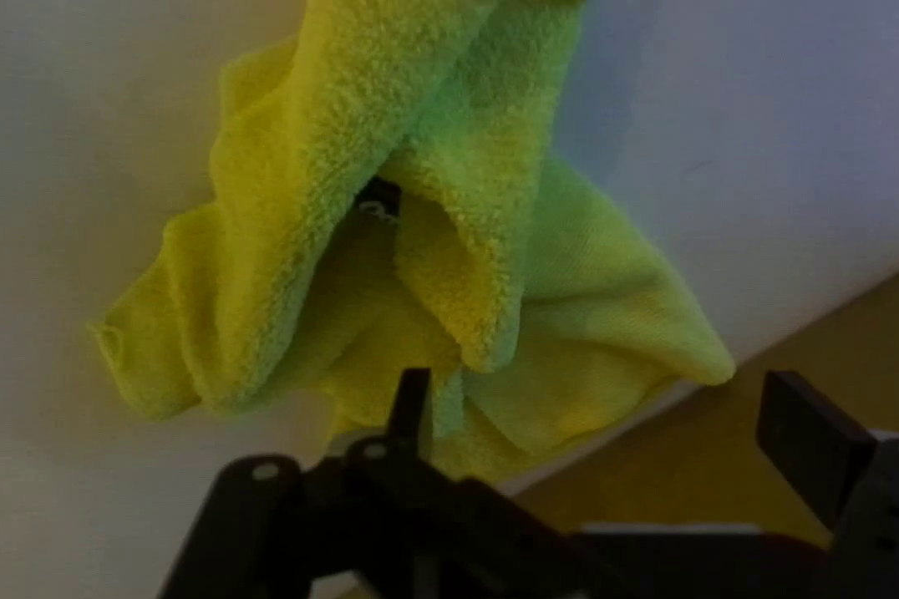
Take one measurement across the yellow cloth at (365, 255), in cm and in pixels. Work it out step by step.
True size ≈ 20.4 cm
Edge pixels: (107, 363), (572, 170)
Size in the image = sqrt((572 - 107)^2 + (363 - 170)^2) = 503 px
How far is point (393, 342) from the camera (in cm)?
24.6
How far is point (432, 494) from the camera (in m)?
0.10
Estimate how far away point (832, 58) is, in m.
0.22
